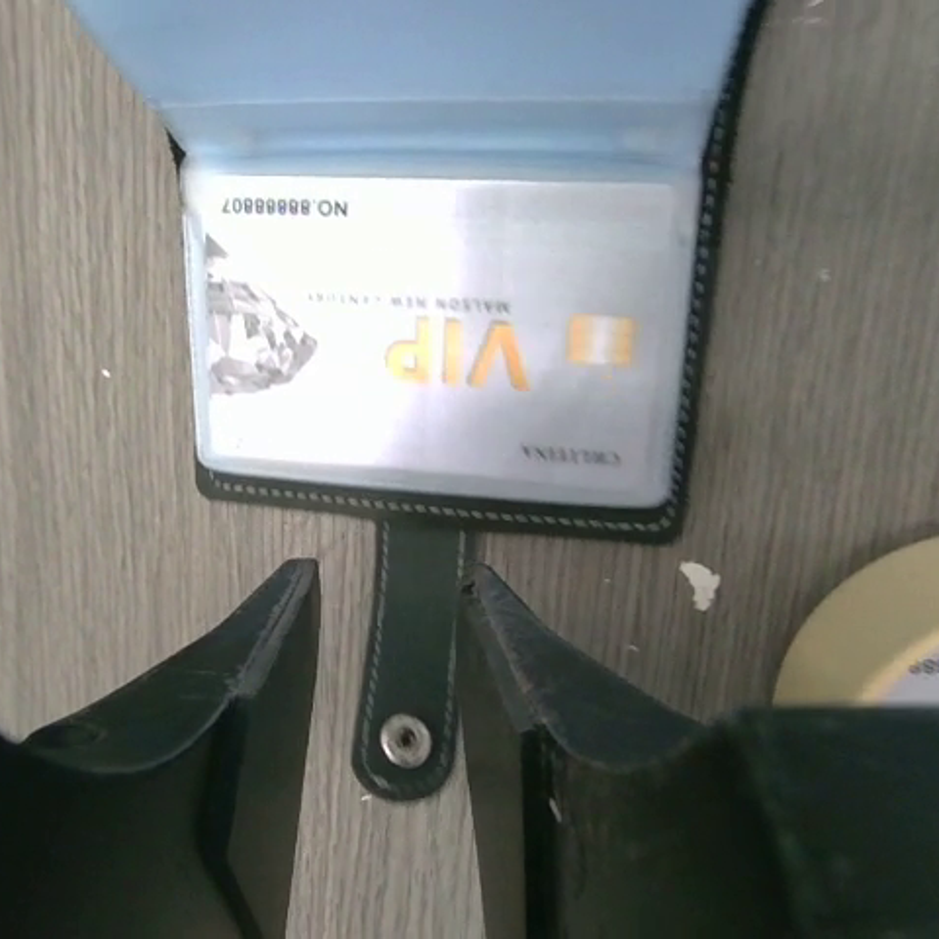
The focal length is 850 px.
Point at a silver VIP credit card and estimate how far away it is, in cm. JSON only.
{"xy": [441, 317], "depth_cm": 14.7}
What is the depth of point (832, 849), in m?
0.031
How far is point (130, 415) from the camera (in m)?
0.192
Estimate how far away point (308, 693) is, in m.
0.132
